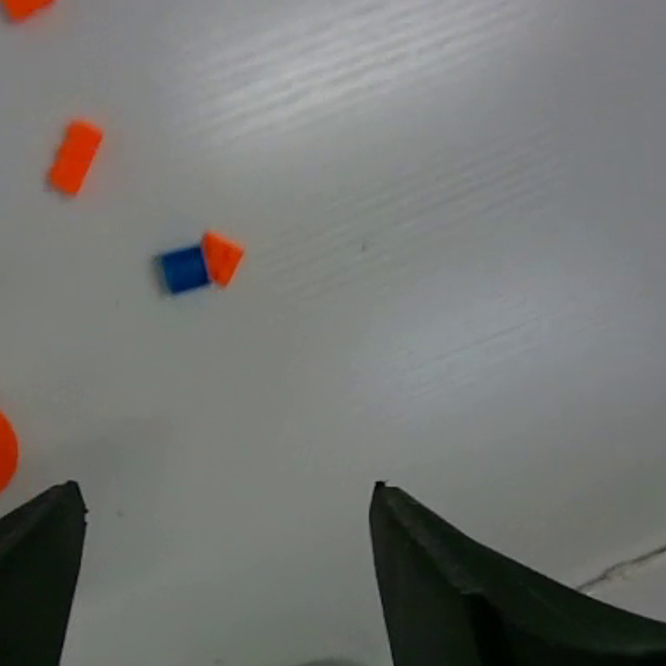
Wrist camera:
Q1. Sweeping your eyes across from the left edge, would the small blue brick at (185, 266) be seen before or after the midpoint?
A1. before

Q2. If the arm carries something sideways from the small blue brick at (185, 266) to the orange lego at (83, 136), which direction does it move across the picture, left or right?
A2. left

Q3. Pulling the orange lego at (83, 136) to centre it in the picture: is the leading edge its left or right side?
A3. right

